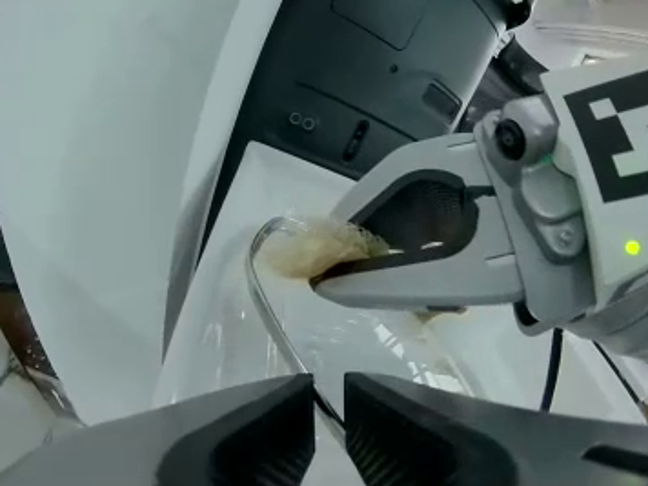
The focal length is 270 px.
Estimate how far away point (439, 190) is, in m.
0.142
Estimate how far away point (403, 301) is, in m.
0.122
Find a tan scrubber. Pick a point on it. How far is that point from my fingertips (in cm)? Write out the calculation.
Where the fingertips would meet: at (344, 367), depth: about 11.0 cm
Tan scrubber: at (319, 244), depth: about 12.8 cm
Forward = object depth - fingertip depth = 12.8 - 11.0 = 1.8 cm
Right of the fingertips: about -1.1 cm
Down from the fingertips: about -5.2 cm
Straight-line distance = sqrt(forward^2 + right^2 + down^2) = sqrt(1.8^2 + (-1.1)^2 + (-5.2)^2) = 5.6 cm
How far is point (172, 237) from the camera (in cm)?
23.0
